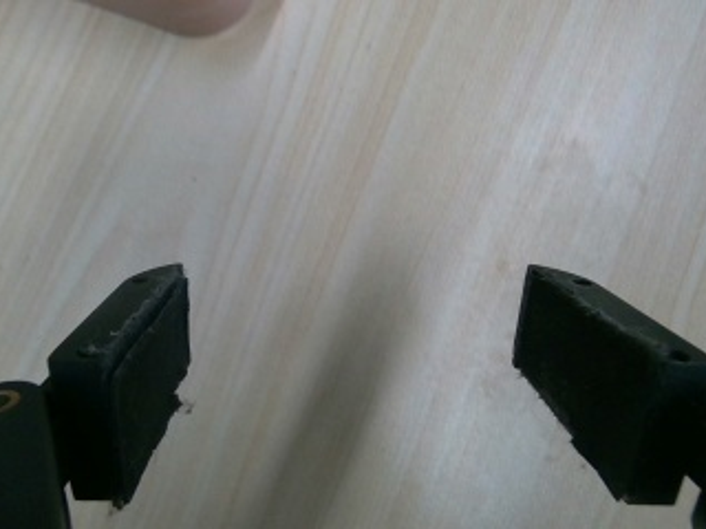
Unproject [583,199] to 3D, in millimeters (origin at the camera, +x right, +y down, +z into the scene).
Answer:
(73, -21, 158)

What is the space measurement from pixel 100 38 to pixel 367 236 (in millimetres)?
108

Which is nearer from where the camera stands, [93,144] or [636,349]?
[636,349]

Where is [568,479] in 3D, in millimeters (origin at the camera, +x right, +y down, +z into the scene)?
(66, 66, 153)

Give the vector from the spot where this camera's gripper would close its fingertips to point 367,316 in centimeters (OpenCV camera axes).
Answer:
(0.5, 0.9, 3.7)

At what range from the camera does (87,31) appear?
0.486 ft

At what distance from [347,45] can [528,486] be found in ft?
0.492

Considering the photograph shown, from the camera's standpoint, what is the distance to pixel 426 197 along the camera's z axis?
15.4cm

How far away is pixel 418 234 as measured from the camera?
15.3 cm

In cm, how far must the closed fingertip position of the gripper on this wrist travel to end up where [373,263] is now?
3.9

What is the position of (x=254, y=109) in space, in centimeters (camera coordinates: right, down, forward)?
(-3.2, -5.0, 15.1)

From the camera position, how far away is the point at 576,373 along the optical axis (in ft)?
0.281

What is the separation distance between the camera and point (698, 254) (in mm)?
160

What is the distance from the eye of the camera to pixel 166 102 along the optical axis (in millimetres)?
149

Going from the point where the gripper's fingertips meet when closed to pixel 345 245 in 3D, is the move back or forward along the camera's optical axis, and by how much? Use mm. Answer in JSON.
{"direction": "forward", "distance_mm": 37}

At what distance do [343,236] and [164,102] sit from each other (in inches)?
2.83

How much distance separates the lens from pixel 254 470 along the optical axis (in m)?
0.145

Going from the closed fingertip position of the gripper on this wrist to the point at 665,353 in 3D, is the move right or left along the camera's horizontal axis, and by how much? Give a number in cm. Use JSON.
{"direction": "right", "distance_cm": 4.4}

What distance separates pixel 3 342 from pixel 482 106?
0.169m

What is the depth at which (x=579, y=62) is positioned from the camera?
6.32 inches

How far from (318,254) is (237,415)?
56mm

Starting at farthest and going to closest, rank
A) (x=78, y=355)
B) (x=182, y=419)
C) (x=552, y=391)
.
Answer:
(x=182, y=419) → (x=552, y=391) → (x=78, y=355)

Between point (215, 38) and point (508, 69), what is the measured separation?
0.312 feet

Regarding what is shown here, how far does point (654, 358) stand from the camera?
2.78 inches

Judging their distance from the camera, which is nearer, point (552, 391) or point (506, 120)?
point (552, 391)

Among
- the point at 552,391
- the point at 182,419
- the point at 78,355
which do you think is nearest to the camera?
the point at 78,355

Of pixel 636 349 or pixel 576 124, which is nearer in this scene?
pixel 636 349
